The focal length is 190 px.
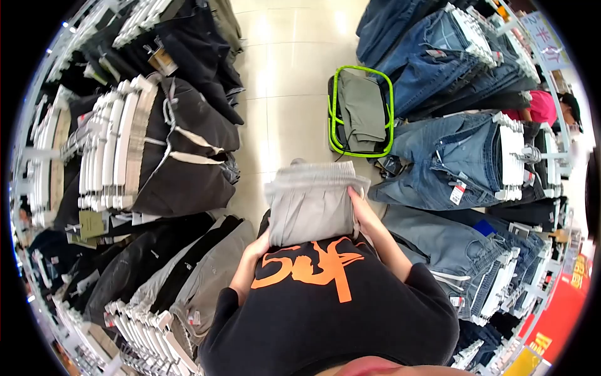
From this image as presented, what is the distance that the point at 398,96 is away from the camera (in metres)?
0.90

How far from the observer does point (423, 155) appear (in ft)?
2.50

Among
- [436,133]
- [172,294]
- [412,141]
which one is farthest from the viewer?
[412,141]

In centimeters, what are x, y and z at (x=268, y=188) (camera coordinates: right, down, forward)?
(-6.9, -1.3, 35.5)

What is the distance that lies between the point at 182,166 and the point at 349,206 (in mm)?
453

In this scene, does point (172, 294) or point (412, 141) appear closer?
point (172, 294)

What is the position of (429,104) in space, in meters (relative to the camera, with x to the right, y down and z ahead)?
(0.696, -0.511, 0.825)

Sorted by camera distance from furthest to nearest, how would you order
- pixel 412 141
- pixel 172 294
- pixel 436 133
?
1. pixel 412 141
2. pixel 436 133
3. pixel 172 294

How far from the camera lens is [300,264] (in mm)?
308

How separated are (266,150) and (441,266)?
1.32 meters

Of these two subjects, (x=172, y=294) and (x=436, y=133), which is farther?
(x=436, y=133)

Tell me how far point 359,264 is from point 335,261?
45 mm

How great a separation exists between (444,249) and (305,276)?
29.39 inches

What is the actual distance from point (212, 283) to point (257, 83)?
143.7 centimetres

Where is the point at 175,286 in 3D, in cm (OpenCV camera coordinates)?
(-40.6, 28.2, 44.7)

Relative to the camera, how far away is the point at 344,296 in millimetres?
229

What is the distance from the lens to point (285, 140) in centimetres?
139.6

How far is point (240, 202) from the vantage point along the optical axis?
1.39 metres

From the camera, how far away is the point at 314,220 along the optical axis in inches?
15.74

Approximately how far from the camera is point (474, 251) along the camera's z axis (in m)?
0.52

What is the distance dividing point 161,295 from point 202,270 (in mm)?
180

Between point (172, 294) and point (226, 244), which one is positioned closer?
point (172, 294)

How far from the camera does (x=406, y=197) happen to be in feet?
2.90
